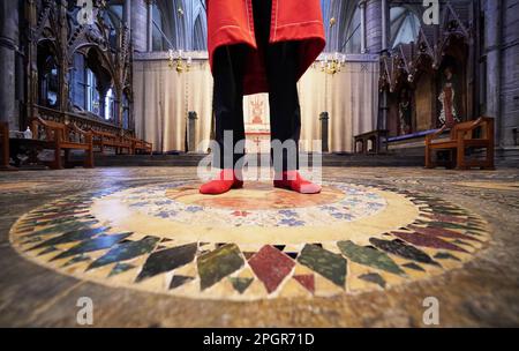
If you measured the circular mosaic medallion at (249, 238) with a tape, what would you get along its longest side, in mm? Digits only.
818

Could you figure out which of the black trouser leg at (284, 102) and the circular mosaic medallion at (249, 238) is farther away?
black trouser leg

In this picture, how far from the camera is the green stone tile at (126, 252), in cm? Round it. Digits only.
45

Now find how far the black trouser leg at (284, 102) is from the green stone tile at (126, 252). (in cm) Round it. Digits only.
79

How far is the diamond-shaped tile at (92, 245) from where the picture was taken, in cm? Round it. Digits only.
48

